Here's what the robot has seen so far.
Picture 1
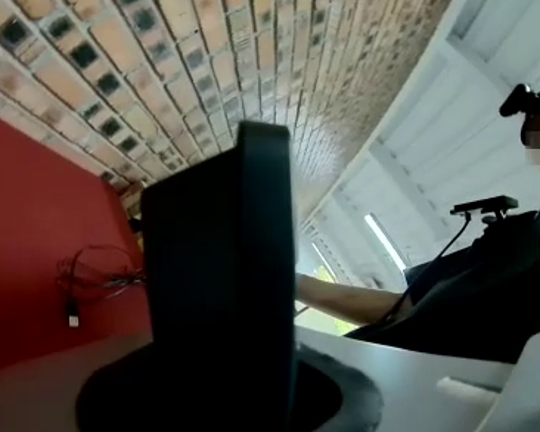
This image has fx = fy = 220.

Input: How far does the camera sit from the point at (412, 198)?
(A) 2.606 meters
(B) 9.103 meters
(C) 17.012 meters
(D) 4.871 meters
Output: (A)
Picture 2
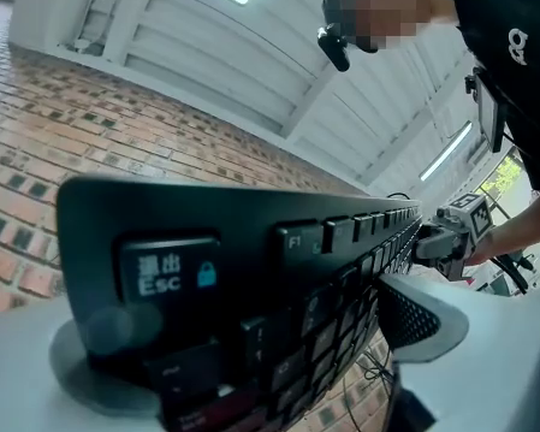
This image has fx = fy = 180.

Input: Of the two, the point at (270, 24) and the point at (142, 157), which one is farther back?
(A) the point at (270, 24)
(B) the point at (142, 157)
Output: (A)
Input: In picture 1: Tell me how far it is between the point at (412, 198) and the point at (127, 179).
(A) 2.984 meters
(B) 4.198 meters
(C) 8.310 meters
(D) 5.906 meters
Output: (A)
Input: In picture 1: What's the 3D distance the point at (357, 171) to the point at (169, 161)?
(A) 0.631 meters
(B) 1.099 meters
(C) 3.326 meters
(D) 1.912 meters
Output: (C)
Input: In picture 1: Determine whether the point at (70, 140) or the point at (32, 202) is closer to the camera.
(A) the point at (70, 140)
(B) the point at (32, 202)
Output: (B)
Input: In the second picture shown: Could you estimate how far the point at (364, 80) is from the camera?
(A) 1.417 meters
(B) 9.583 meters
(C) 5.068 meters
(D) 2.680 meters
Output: (A)
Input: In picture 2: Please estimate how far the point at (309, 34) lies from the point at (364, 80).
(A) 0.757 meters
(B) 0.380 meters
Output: (A)
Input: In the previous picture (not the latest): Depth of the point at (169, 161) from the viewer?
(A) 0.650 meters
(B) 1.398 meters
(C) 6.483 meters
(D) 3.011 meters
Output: (A)
